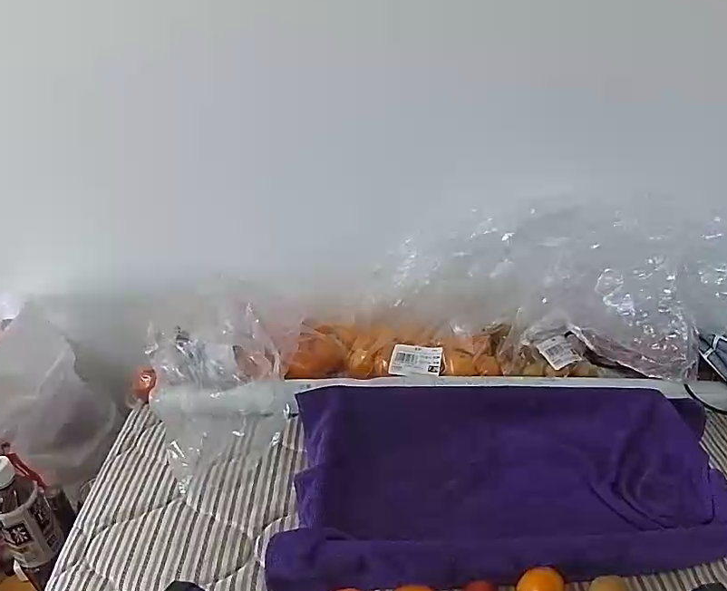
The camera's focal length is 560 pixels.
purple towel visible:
Yes
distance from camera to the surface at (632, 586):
32.5 cm
